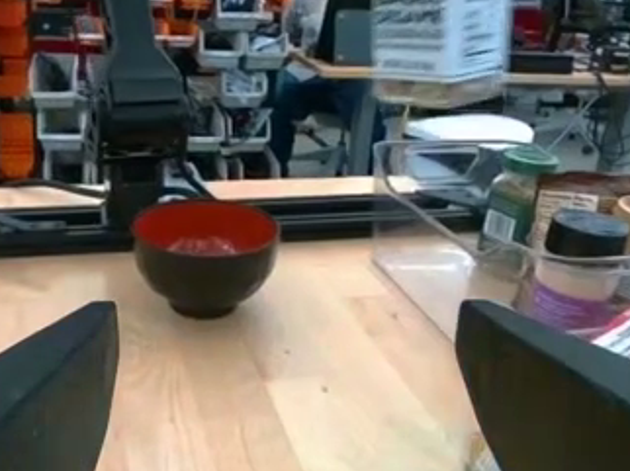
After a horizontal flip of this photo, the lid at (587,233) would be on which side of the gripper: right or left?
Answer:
left
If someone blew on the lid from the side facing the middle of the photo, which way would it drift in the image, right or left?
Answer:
right
